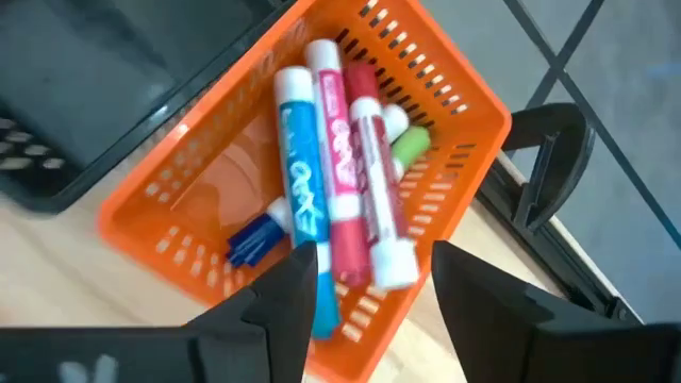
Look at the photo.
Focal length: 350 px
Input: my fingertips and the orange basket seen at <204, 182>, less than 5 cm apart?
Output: no
